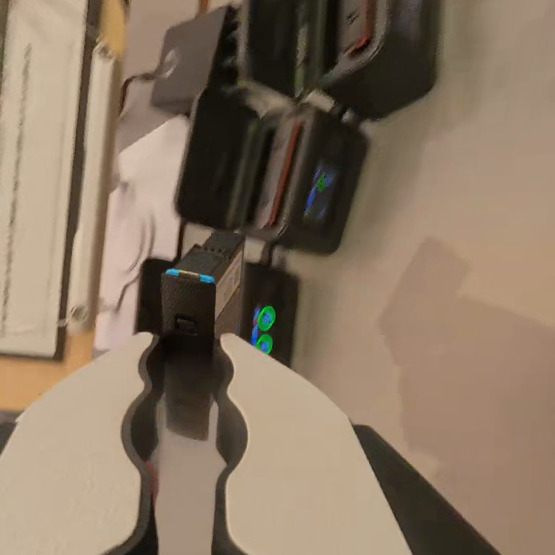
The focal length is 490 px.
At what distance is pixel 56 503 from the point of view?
66 mm

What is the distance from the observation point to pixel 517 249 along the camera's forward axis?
0.831ft

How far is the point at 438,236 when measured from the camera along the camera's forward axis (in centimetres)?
28.1

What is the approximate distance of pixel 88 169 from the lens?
0.367m

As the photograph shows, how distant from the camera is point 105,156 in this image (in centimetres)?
37.2

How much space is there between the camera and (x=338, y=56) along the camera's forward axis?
0.971 ft

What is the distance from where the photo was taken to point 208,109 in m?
0.310

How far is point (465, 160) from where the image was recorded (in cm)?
28.3

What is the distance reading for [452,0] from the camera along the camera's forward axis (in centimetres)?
31.3

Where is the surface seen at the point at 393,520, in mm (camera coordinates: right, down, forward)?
(17, 38, 74)

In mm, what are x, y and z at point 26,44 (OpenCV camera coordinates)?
(-192, -166, 379)
